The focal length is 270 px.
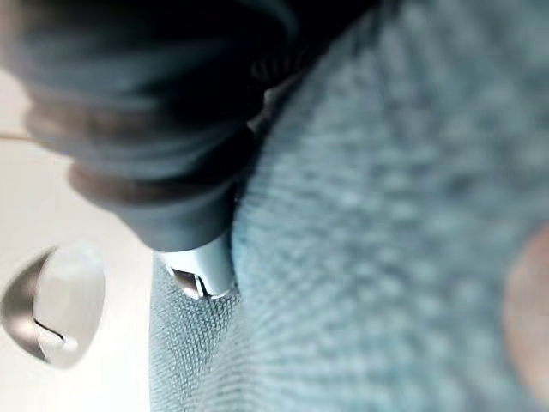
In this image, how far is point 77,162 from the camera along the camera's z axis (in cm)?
6.5

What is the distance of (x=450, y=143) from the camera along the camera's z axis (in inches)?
1.85

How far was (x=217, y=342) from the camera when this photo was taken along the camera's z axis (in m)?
0.11

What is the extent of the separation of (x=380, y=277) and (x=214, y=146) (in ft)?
0.14

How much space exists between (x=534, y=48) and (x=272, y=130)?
45mm

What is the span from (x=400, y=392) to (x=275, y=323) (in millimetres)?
28

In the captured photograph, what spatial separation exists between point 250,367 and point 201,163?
0.06 m

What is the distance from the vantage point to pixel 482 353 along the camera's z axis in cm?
4.1

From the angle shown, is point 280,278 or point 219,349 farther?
point 219,349

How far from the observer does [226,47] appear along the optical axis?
1.84 inches

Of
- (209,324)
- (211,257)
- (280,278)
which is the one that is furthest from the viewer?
(209,324)

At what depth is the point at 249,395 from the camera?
0.08m

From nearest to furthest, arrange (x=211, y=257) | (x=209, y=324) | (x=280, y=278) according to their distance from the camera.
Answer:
(x=280, y=278)
(x=211, y=257)
(x=209, y=324)

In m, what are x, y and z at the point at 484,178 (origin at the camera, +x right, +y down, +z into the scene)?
(0.036, -0.007, 0.045)

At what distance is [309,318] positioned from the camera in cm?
5.4

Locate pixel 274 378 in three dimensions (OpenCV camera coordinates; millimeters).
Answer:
(3, 36, 61)

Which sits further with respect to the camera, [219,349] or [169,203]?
[219,349]

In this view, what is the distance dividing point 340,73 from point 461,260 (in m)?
0.04

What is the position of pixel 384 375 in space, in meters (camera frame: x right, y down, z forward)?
(0.019, 0.024, 0.042)

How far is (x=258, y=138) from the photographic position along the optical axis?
0.07 m

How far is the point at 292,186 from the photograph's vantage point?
0.06m

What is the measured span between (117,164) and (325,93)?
4.6 cm

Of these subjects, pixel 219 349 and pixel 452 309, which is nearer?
pixel 452 309
